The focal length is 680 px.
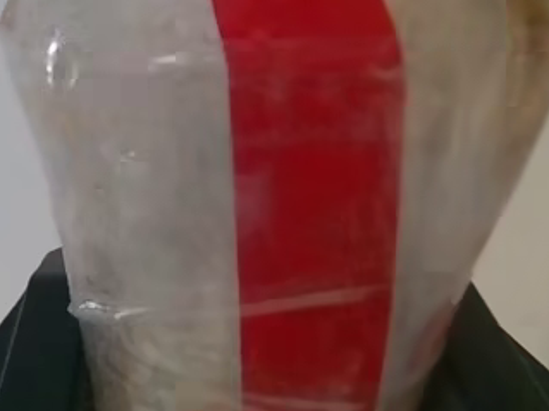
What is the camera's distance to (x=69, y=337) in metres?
0.065

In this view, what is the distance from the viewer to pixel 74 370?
0.063 m

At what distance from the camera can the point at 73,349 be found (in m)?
0.064

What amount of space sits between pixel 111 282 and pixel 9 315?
0.053 ft

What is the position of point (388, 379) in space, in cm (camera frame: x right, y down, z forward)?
(1.0, 1.6, 6.6)

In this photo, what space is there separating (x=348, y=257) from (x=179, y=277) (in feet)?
0.047

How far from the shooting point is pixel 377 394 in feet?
0.217

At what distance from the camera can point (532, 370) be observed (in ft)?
0.225

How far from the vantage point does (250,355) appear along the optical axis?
61 millimetres

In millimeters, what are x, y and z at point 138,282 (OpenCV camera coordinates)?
(-12, 7, 60)

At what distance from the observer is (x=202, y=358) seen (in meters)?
0.062

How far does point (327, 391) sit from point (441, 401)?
0.011 metres

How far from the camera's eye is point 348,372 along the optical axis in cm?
6.4

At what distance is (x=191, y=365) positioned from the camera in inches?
2.45

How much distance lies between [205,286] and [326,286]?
0.010 meters

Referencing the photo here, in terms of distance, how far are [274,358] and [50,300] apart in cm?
2.5

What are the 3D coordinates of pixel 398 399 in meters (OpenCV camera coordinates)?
(0.012, 0.019, 0.068)

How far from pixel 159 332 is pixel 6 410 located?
1.6 cm
